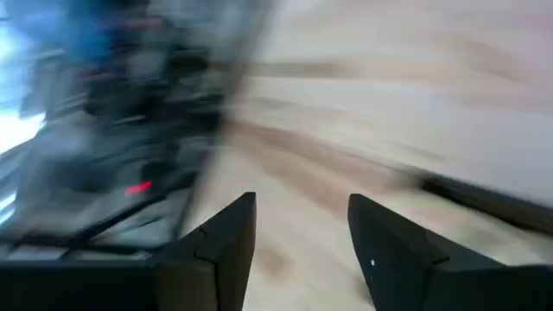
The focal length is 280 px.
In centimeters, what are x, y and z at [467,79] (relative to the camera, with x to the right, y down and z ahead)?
(17.4, -7.1, 25.6)

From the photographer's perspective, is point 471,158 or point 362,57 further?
point 362,57

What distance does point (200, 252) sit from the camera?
2.44 inches

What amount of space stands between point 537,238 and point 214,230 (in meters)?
0.233

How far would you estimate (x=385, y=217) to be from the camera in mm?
83

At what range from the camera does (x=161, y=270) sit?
0.037 m

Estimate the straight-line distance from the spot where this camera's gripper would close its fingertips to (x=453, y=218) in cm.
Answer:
19.2

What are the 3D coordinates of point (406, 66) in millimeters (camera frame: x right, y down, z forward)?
(143, -101, 311)

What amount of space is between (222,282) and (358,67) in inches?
14.07

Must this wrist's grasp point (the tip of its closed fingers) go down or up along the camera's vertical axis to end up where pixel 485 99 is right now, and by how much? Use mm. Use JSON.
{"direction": "up", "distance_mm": 68}

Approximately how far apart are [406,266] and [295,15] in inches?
21.64

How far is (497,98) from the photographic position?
9.20 inches

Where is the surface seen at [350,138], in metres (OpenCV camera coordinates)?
(0.091, -0.023, 0.350)

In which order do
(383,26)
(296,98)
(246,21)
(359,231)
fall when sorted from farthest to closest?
(246,21) > (296,98) > (383,26) > (359,231)

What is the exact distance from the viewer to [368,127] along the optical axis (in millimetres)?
331

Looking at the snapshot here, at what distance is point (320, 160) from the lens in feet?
1.254

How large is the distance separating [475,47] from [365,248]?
10.30 inches

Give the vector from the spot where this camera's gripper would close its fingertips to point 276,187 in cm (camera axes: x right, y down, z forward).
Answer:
(-1.3, 3.0, 33.6)

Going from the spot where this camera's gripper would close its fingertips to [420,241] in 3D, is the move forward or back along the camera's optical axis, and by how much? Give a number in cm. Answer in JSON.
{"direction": "back", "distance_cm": 4.1}

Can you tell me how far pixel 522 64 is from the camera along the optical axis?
22.6 centimetres

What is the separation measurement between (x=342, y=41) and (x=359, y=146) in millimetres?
170

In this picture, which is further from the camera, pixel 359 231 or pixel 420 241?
pixel 359 231

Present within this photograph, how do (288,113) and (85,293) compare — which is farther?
(288,113)

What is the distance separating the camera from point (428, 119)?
27.6 cm

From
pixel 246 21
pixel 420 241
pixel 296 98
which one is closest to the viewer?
pixel 420 241

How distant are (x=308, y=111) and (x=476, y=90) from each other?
0.731ft

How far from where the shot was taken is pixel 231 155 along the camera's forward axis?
0.598 metres
